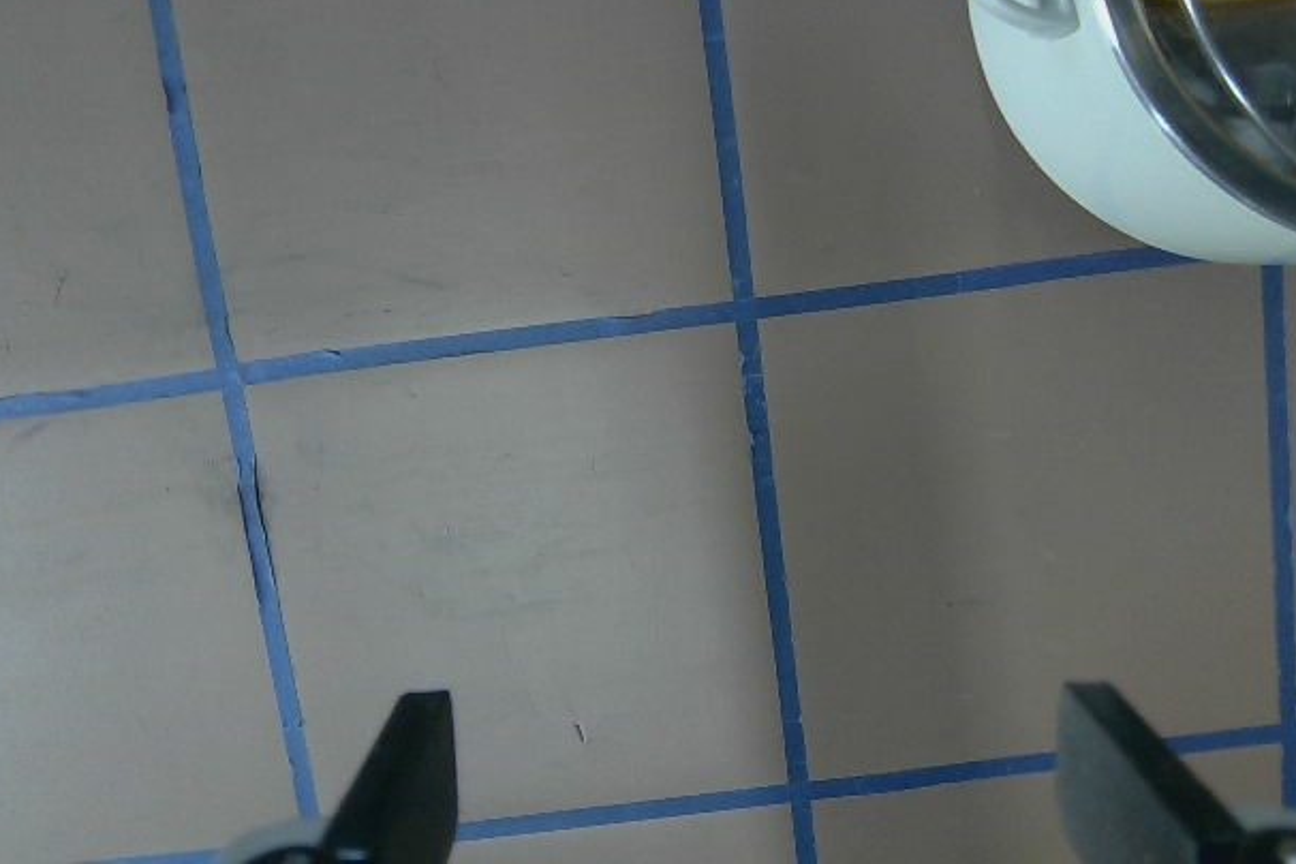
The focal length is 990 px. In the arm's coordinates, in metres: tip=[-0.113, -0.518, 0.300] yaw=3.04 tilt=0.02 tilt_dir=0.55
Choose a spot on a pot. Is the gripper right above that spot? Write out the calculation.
Pot: at (1115, 135)
Where the gripper would land: (707, 402)
Error right in the image ≈ 0.139 m
Error up in the image ≈ 0.110 m
Image right, in the arm's axes = (cos(yaw), sin(yaw)) = (cos(3.04), sin(3.04)) = (-0.995, 0.101)
Image up, in the arm's axes = (-sin(yaw), cos(yaw)) = (-0.101, -0.995)
Move = error right × image right + error up × image up = 0.139 × (-0.995, 0.101) + 0.110 × (-0.101, -0.995) = (-0.149, -0.095) m
Target = tip + move = (-0.113, -0.518) + (-0.149, -0.095) = (-0.262, -0.613) m
Distance to move = √((-0.149)² + (-0.095)²) = 0.177 m
Lined up (within 0.02 m)? 0.177 ≥ 0.02, so no
